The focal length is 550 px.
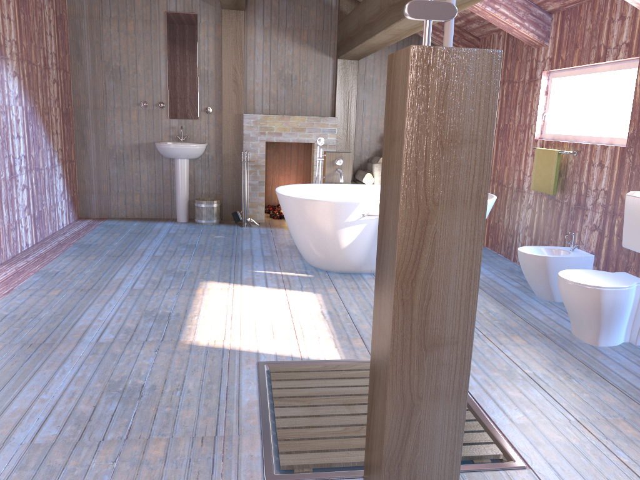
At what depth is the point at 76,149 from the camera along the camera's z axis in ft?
21.5

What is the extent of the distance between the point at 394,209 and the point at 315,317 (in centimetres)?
213

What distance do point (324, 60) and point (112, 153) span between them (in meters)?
2.78

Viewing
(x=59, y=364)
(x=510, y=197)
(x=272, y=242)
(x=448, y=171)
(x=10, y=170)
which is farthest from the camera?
(x=272, y=242)

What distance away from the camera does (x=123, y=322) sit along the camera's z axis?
3442 mm

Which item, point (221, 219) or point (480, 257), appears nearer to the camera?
point (480, 257)

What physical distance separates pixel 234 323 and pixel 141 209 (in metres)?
3.82

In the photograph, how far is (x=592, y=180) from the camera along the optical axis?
4.11m

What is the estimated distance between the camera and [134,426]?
231 centimetres

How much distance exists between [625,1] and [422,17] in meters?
2.85

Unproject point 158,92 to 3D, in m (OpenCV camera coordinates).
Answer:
(-1.91, -1.74, 6.54)

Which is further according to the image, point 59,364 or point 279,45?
point 279,45

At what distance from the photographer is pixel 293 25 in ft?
21.6

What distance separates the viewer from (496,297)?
13.8ft

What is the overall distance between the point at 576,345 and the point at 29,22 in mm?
5350

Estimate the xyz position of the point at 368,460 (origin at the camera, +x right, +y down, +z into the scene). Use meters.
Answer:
(0.17, 0.77, 1.94)

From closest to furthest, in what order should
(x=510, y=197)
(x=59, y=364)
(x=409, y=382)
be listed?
(x=409, y=382), (x=59, y=364), (x=510, y=197)

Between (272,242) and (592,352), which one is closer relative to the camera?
(592,352)

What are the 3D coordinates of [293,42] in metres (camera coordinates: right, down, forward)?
(-0.32, -2.36, 6.62)

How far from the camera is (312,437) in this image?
7.41ft

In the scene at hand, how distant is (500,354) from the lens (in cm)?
316

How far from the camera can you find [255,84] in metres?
6.67

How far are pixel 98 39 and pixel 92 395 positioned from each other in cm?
506
